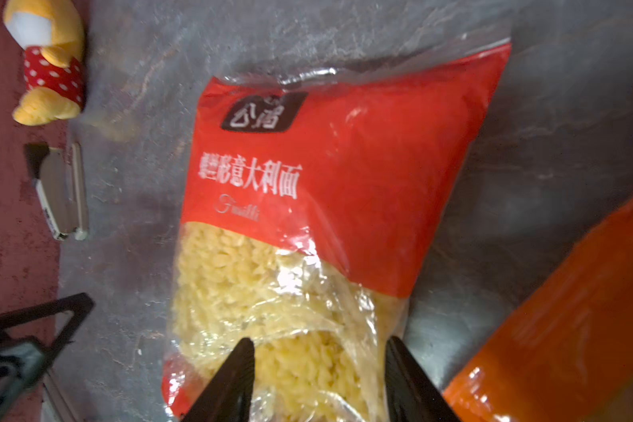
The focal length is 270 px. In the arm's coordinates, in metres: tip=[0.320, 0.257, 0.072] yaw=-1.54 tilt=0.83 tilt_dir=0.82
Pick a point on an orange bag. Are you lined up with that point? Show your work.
Orange bag: pixel (613, 343)
Going straight down, the gripper lands at: (336, 338)
Offset right in the picture ≈ 0.079 m
Offset up in the picture ≈ 0.011 m
Picture right, in the arm's axes = (cos(yaw), sin(yaw)) = (cos(-1.54), sin(-1.54)) = (0.031, -1.000)
Picture up, in the arm's axes = (-sin(yaw), cos(yaw)) = (1.000, 0.031)
Move = offset right * picture right + offset up * picture up = 0.079 * (0.031, -1.000) + 0.011 * (1.000, 0.031) = (0.013, -0.079) m
New position = tip + move = (0.320, 0.257) + (0.013, -0.079) = (0.333, 0.178) m
Distance to move = sqrt(0.013^2 + (-0.079)^2) = 0.080 m
Lined up (within 0.02 m)? 0.080 >= 0.02, so no
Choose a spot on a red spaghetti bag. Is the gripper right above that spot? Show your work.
Red spaghetti bag: pixel (325, 163)
Going straight down, the gripper lands at: (336, 338)
Offset right in the picture ≈ -0.001 m
Offset up in the picture ≈ 0.065 m
Picture right, in the arm's axes = (cos(yaw), sin(yaw)) = (cos(-1.54), sin(-1.54)) = (0.031, -1.000)
Picture up, in the arm's axes = (-sin(yaw), cos(yaw)) = (1.000, 0.031)
Move = offset right * picture right + offset up * picture up = -0.001 * (0.031, -1.000) + 0.065 * (1.000, 0.031) = (0.065, 0.003) m
New position = tip + move = (0.320, 0.257) + (0.065, 0.003) = (0.385, 0.260) m
Distance to move = sqrt(0.065^2 + 0.003^2) = 0.065 m
Lined up (within 0.02 m)? 0.065 >= 0.02, so no
